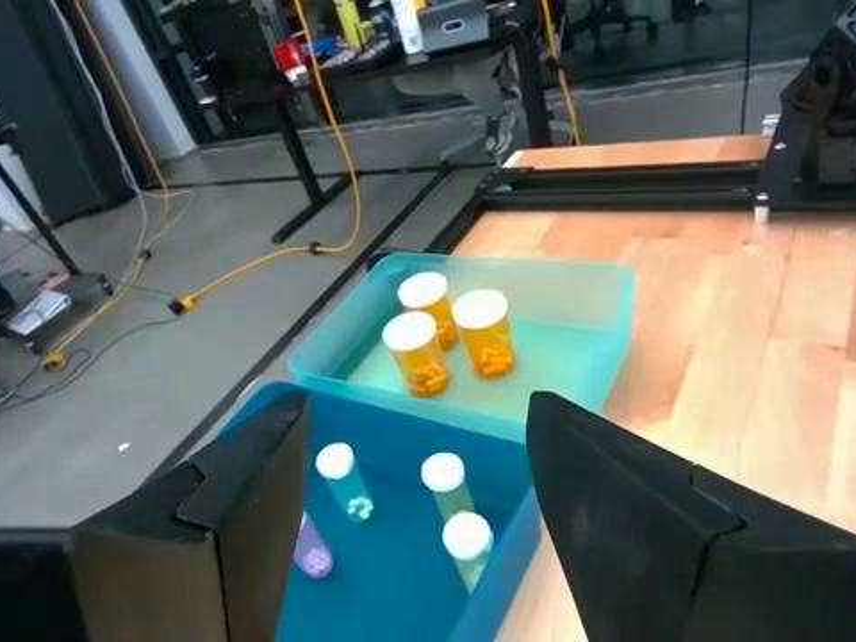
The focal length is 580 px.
Give your best guess for how wide the white cap at x=464, y=528 is. I need it in millimeters. A rough figure will do.
27 millimetres

Is it the teal bin at x=567, y=295 or the white cap at x=464, y=528 that's farther from the camera?
1) the white cap
2) the teal bin
2

What's the length of the vector from the teal bin at x=567, y=295 to the white cap at x=464, y=528?
1) 261 millimetres
2) 482 millimetres
1

